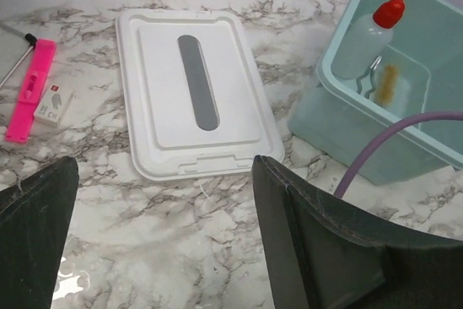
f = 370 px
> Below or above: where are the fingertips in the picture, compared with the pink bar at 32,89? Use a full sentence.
In the picture, the fingertips are below the pink bar at 32,89.
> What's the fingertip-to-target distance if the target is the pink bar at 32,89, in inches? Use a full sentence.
The pink bar at 32,89 sits 15.2 in from the gripper's fingertips.
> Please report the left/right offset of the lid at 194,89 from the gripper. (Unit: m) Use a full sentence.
Lining my fingers up with the lid at 194,89 takes a sideways move of 0.023 m right.
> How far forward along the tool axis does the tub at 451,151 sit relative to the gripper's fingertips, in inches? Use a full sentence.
The forward offset of the tub at 451,151 from the gripper's fingertips along the gripper's pointing direction is 5.8 in.
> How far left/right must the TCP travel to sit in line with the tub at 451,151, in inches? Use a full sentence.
The lateral offset of the tub at 451,151 from the gripper fingertips is 12.0 in right.
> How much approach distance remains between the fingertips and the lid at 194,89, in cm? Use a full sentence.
The along-axis distance from the fingertips to the lid at 194,89 works out to 29.3 cm.
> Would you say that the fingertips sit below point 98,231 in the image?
No.
